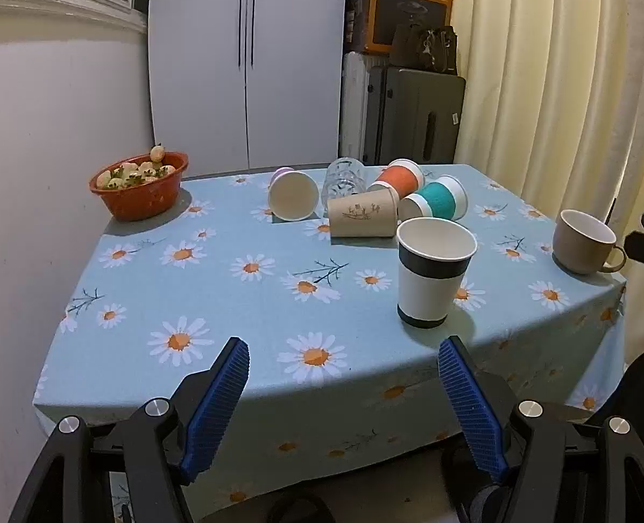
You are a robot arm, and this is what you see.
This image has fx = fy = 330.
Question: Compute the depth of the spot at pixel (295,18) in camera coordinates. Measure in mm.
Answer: 1358

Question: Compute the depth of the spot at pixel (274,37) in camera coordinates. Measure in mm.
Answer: 1400

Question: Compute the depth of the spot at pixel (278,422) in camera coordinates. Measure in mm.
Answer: 279

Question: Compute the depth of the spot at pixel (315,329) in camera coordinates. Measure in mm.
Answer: 318

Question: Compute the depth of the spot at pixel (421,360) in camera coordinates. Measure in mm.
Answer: 288

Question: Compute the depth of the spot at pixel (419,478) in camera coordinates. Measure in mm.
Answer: 534

